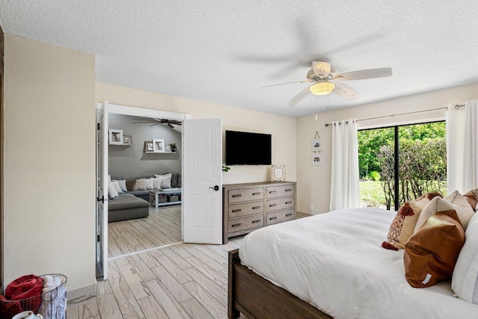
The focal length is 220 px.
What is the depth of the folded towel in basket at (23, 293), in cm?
159.8
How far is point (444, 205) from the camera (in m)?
1.424
